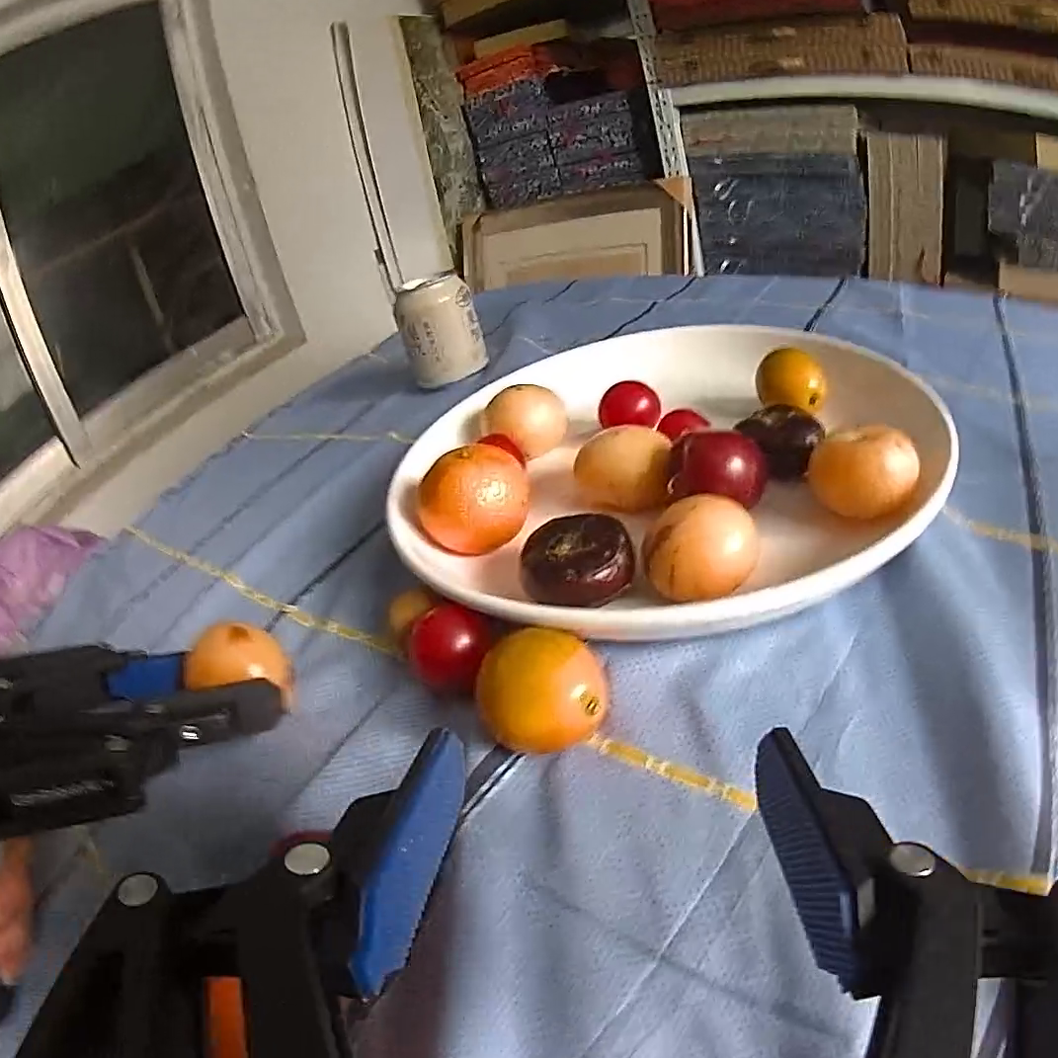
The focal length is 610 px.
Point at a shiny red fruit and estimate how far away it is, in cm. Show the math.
Pixel: (629, 401)
Endpoints: (600, 404), (660, 404)
Size in the image = 660 - 600 = 60 px
Actual size ≈ 3.1 cm
Distance from the camera = focal length * actual size / size in the image = 610 * 3.1 / 60 = 31.5 cm
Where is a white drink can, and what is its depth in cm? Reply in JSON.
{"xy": [432, 311], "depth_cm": 42.0}
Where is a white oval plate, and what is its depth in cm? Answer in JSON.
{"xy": [811, 552], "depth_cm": 22.1}
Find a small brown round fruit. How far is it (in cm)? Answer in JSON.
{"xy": [860, 472], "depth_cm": 20.6}
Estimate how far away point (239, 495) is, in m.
0.405
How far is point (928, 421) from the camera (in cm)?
23.5
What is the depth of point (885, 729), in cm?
16.7
